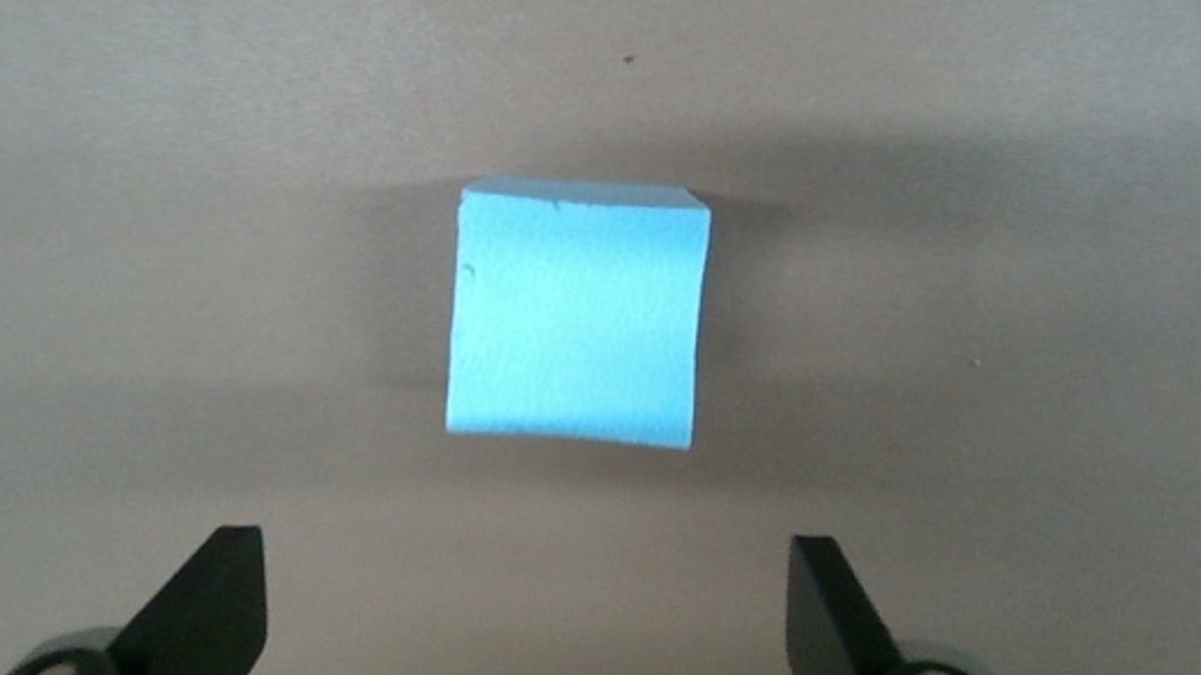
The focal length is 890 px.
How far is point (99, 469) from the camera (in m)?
0.276
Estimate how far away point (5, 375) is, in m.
0.271
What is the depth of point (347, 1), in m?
0.257
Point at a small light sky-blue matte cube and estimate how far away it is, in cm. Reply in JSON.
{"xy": [579, 276], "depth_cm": 20.7}
